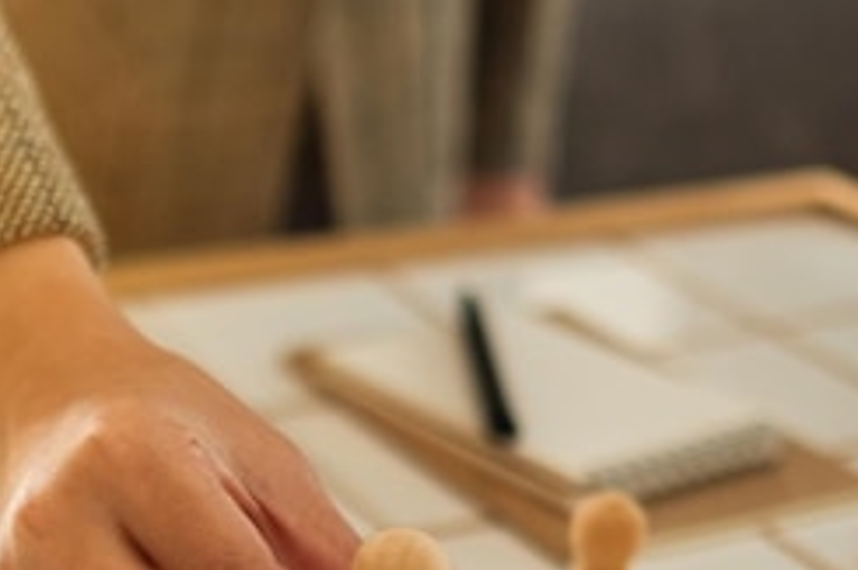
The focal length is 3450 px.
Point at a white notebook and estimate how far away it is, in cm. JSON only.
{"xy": [562, 407], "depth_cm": 111.8}
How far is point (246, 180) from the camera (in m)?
1.389
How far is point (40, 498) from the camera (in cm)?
81.5
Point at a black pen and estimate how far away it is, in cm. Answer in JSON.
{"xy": [485, 372], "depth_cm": 112.5}
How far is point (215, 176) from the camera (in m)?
1.381
